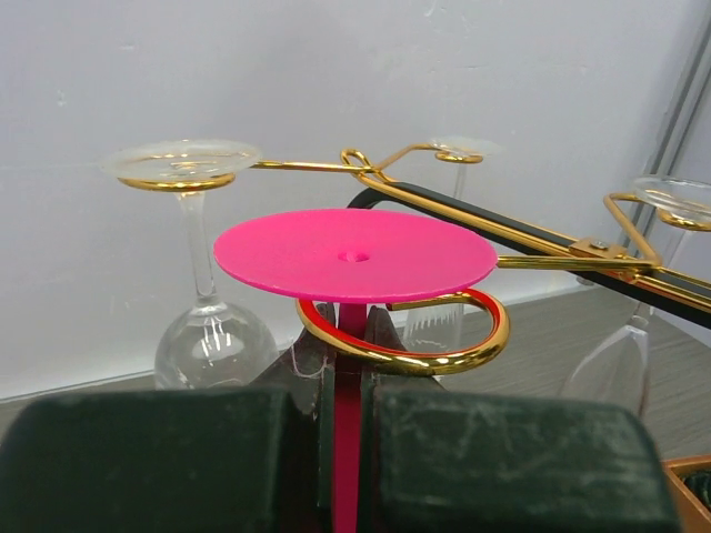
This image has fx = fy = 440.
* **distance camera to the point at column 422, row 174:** 534 mm
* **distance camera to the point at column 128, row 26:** 363 mm
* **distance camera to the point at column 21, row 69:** 350 mm
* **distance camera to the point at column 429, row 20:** 451 mm
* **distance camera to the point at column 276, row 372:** 89 mm
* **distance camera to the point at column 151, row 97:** 393 mm
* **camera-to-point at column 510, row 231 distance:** 191 mm
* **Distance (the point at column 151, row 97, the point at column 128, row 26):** 57 mm
